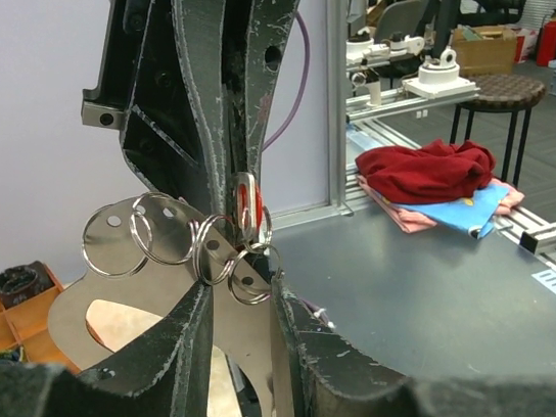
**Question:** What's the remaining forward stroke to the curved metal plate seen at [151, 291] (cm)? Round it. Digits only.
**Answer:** 1

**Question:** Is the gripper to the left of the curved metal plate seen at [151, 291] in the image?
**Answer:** no

